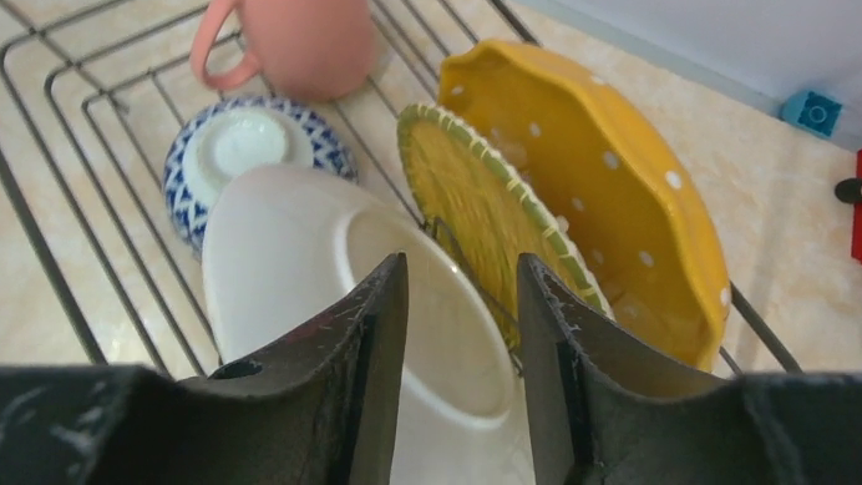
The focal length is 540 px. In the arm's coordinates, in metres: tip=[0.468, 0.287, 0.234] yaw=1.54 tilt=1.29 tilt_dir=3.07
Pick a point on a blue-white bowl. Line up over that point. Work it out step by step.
Blue-white bowl: pixel (254, 130)
Going straight down, the gripper lands at: (440, 322)
Gap right in the picture ≈ -0.102 m
Gap up in the picture ≈ 0.109 m
Picture right, in the arm's axes = (cos(yaw), sin(yaw)) = (cos(1.54), sin(1.54)) = (0.031, 1.000)
Picture up, in the arm's axes = (-sin(yaw), cos(yaw)) = (-1.000, 0.031)
Move = gap right × picture right + gap up × picture up = -0.102 × (0.031, 1.000) + 0.109 × (-1.000, 0.031) = (-0.112, -0.099) m
Goal = tip + move = (0.468, 0.287) + (-0.112, -0.099) = (0.356, 0.188) m
Length of the move = √((-0.112)² + (-0.099)²) = 0.149 m
Lined up before the move (within 0.02 m)? 0.149 ≥ 0.02, so no
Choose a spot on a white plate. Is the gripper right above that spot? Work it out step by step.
White plate: pixel (303, 232)
Going straight down, the gripper lands at: (440, 322)
Gap right in the picture ≈ -0.055 m
Gap up in the picture ≈ 0.027 m
Picture right, in the arm's axes = (cos(yaw), sin(yaw)) = (cos(1.54), sin(1.54)) = (0.031, 1.000)
Picture up, in the arm's axes = (-sin(yaw), cos(yaw)) = (-1.000, 0.031)
Move = gap right × picture right + gap up × picture up = -0.055 × (0.031, 1.000) + 0.027 × (-1.000, 0.031) = (-0.029, -0.054) m
Goal = tip + move = (0.468, 0.287) + (-0.029, -0.054) = (0.439, 0.233) m
Length of the move = √((-0.029)² + (-0.054)²) = 0.061 m
Lined up (within 0.02 m)? 0.061 ≥ 0.02, so no
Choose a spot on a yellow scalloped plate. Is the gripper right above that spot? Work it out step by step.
Yellow scalloped plate: pixel (596, 161)
Going straight down, the gripper lands at: (440, 322)
Gap right in the picture ≈ 0.055 m
Gap up in the picture ≈ 0.053 m
Picture right, in the arm's axes = (cos(yaw), sin(yaw)) = (cos(1.54), sin(1.54)) = (0.031, 1.000)
Picture up, in the arm's axes = (-sin(yaw), cos(yaw)) = (-1.000, 0.031)
Move = gap right × picture right + gap up × picture up = 0.055 × (0.031, 1.000) + 0.053 × (-1.000, 0.031) = (-0.051, 0.057) m
Goal = tip + move = (0.468, 0.287) + (-0.051, 0.057) = (0.417, 0.344) m
Length of the move = √((-0.051)² + 0.057²) = 0.076 m
Lined up (within 0.02 m)? 0.076 ≥ 0.02, so no
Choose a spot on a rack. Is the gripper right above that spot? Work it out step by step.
Rack: pixel (108, 91)
Going straight down, the gripper lands at: (440, 322)
Gap right in the picture ≈ -0.229 m
Gap up in the picture ≈ 0.175 m
Picture right, in the arm's axes = (cos(yaw), sin(yaw)) = (cos(1.54), sin(1.54)) = (0.031, 1.000)
Picture up, in the arm's axes = (-sin(yaw), cos(yaw)) = (-1.000, 0.031)
Move = gap right × picture right + gap up × picture up = -0.229 × (0.031, 1.000) + 0.175 × (-1.000, 0.031) = (-0.182, -0.224) m
Goal = tip + move = (0.468, 0.287) + (-0.182, -0.224) = (0.286, 0.063) m
Length of the move = √((-0.182)² + (-0.224)²) = 0.289 m
Lined up (within 0.02 m)? 0.289 ≥ 0.02, so no
